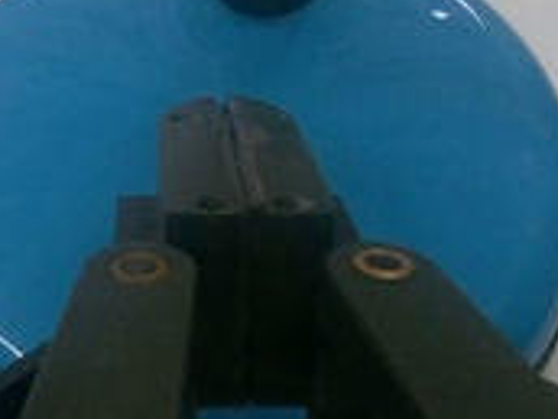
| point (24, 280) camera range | 11.8 cm |
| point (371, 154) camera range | 13.4 cm |
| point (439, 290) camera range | 7.3 cm |
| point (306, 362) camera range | 8.5 cm |
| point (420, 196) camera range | 13.0 cm |
